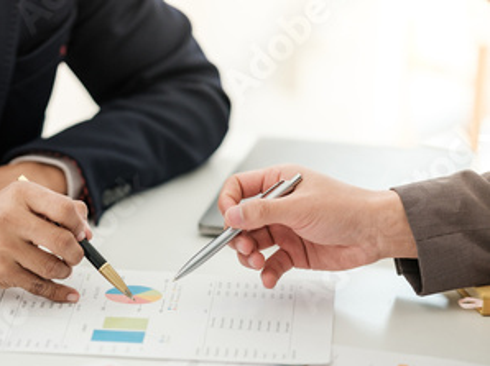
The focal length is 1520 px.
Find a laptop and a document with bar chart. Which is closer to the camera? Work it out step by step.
Laptop: pixel (344, 164), depth ≈ 146.3 cm
Document with bar chart: pixel (160, 320), depth ≈ 113.5 cm
Comparison: 113.5 < 146.3
Closer: document with bar chart
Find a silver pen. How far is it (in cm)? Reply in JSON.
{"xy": [234, 232], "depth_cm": 118.8}
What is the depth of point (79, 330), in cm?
112.3
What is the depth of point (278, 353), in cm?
108.2
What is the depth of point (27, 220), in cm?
116.7
